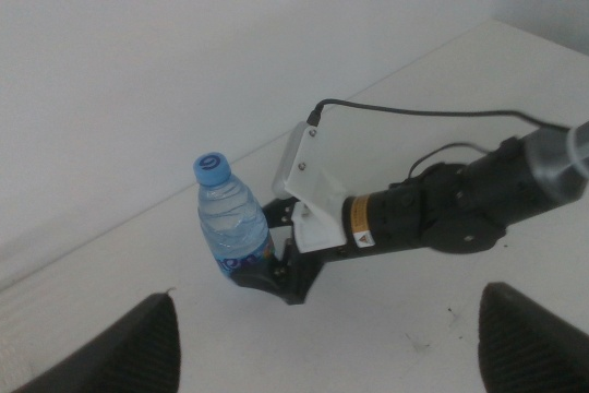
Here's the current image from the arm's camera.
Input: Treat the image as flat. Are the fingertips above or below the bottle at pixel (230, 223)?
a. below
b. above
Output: a.
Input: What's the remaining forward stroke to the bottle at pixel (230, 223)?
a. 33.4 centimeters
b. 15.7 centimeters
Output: a.
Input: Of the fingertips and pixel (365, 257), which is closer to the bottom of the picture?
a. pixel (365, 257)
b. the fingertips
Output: b.
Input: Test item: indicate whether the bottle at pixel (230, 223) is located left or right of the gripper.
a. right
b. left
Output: b.
